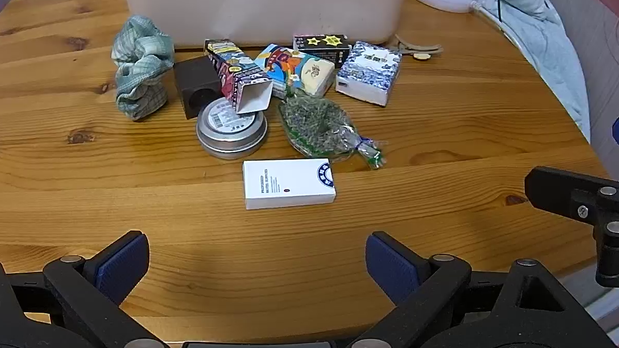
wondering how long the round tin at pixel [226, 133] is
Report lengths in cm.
approx. 5.0 cm
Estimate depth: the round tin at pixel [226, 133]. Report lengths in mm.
approx. 272 mm
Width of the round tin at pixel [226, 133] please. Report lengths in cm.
approx. 3.4 cm
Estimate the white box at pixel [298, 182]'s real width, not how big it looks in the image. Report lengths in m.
approx. 0.032 m
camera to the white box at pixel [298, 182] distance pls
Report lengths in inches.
approx. 9.8 in
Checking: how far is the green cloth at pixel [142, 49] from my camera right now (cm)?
approx. 28.7 cm
